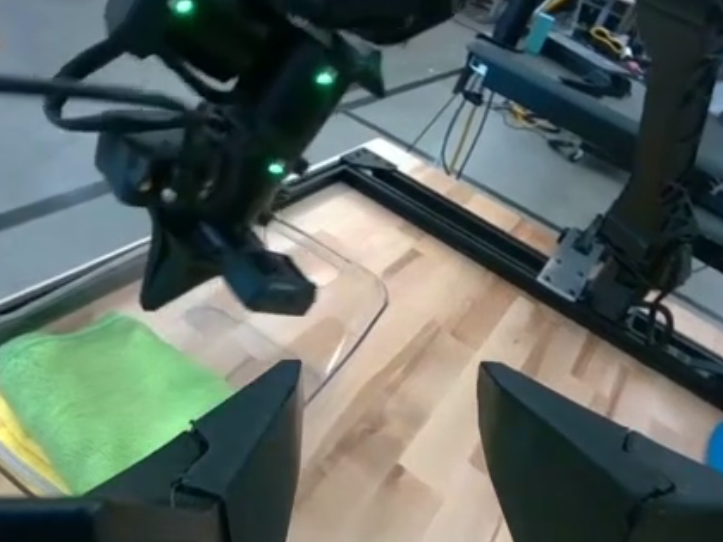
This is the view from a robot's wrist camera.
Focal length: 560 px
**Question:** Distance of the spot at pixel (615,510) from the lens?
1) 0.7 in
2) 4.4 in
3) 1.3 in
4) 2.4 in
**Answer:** 4)

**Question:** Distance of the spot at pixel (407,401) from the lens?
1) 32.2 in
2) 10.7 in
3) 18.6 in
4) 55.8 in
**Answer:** 3)

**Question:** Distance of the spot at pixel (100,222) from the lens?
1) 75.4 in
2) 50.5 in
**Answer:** 1)

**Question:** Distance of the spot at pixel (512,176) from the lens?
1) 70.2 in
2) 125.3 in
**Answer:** 2)

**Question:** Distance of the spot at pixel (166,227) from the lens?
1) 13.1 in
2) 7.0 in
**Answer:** 1)

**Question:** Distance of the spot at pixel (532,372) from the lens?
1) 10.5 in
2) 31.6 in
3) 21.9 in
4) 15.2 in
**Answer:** 3)

